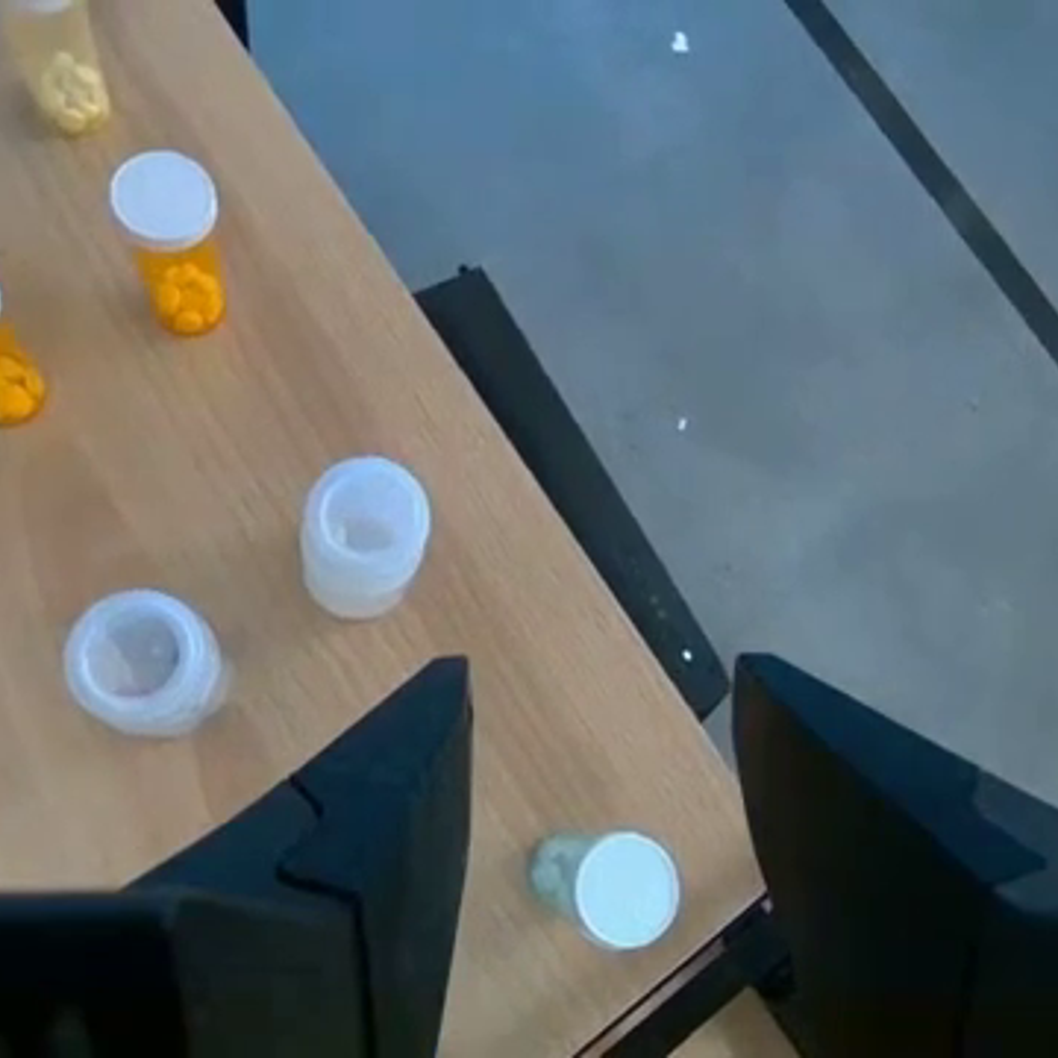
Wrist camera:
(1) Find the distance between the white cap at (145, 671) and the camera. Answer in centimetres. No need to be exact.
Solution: Roughly 23 centimetres
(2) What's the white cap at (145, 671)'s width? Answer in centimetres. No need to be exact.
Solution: Roughly 4 centimetres
